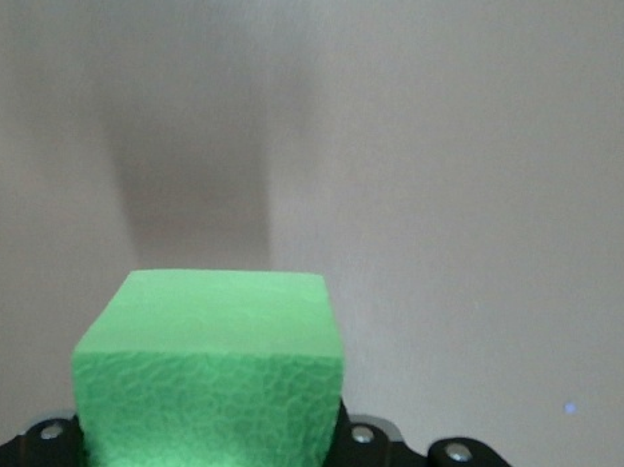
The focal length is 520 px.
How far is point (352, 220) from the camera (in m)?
0.25
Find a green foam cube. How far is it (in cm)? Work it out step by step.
Position in the image: (206, 372)
Edges: (75, 396), (340, 396)
Size in pixels = 340 - 75 = 265 px
True size: about 5.8 cm
Distance from the camera = focal length * true size / size in pixels = 520 * 5.8 / 265 = 11.4 cm
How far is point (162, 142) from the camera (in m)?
0.24
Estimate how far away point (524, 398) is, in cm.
26.4
